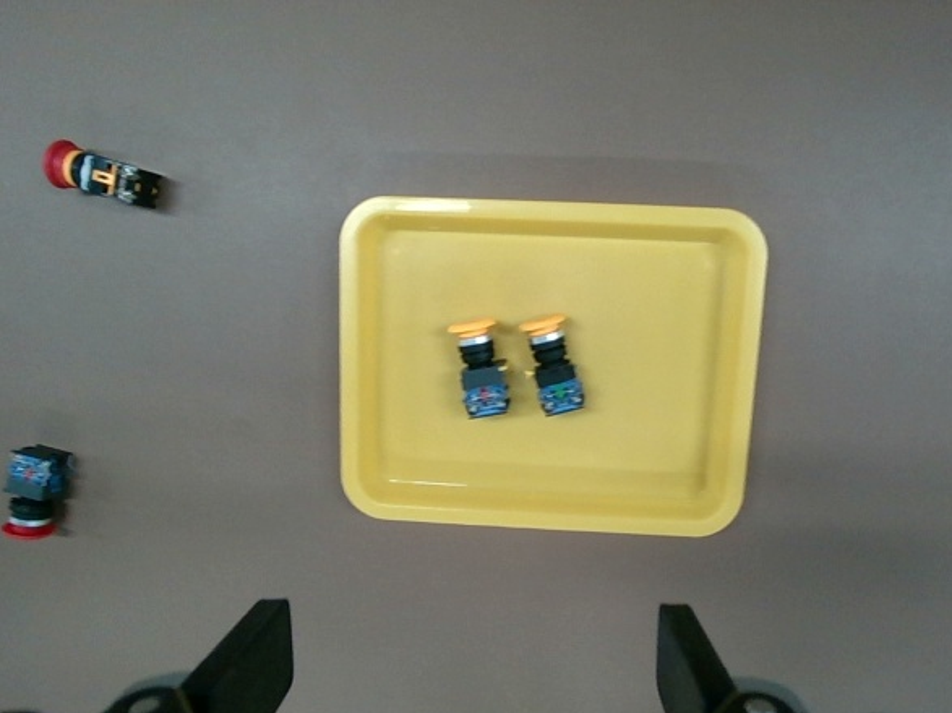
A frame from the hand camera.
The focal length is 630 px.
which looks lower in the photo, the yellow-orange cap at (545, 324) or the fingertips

The fingertips are lower in the photo.

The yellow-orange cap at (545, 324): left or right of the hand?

Right, that's it.

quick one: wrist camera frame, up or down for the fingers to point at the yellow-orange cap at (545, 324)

Up, in the camera frame.

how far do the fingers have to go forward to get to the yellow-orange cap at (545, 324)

Roughly 36.1 centimeters.

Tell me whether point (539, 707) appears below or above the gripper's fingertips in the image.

In the image, point (539, 707) is below the gripper's fingertips.

